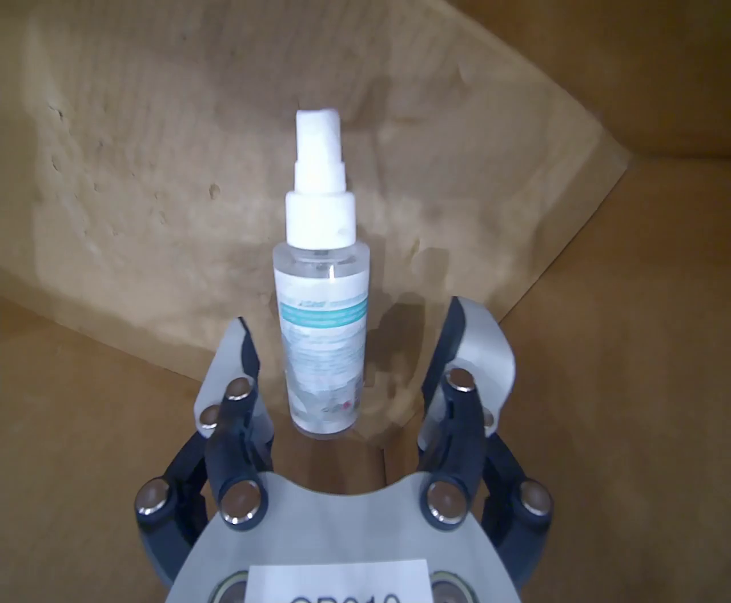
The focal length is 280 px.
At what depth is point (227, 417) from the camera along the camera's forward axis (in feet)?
0.26

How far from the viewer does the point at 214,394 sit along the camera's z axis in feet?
0.29

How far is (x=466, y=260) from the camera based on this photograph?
5.38 inches

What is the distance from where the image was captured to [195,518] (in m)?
0.07

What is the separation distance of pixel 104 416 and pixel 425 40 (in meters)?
0.23

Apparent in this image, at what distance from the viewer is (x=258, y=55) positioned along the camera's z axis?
0.332 feet

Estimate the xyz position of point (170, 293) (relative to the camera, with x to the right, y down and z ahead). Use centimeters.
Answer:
(-10.2, -0.6, 14.9)

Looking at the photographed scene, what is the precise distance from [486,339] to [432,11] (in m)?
0.12

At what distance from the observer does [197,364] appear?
17.2cm

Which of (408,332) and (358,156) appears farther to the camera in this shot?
(408,332)

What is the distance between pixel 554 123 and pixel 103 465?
25.3 centimetres

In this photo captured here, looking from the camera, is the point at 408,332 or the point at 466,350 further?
the point at 408,332

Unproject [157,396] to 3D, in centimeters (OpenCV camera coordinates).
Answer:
(-11.8, 5.4, 16.2)

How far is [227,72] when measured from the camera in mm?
104

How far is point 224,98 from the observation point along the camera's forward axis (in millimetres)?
108

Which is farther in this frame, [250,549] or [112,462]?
[112,462]

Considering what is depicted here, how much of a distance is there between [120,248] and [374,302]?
0.442 ft
